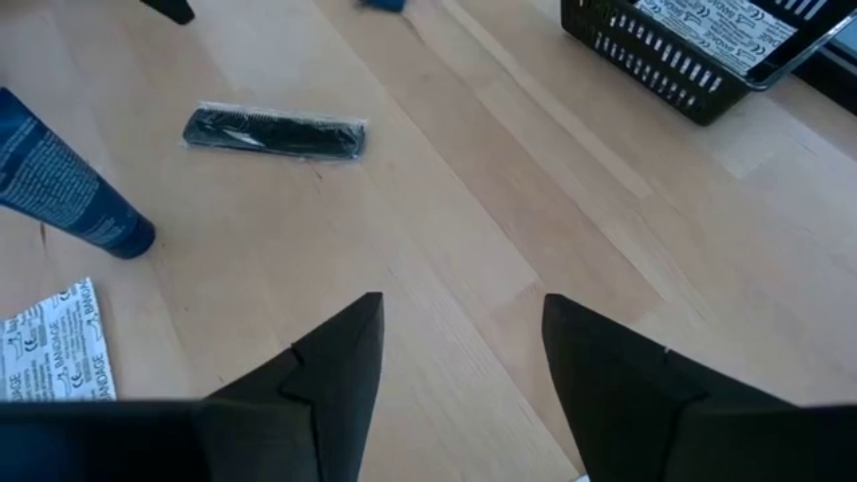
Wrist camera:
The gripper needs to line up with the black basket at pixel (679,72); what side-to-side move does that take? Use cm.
14.4 cm to the right
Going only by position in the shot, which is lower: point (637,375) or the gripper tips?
point (637,375)
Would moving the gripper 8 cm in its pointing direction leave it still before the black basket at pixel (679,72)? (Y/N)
Y
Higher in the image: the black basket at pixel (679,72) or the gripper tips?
the black basket at pixel (679,72)
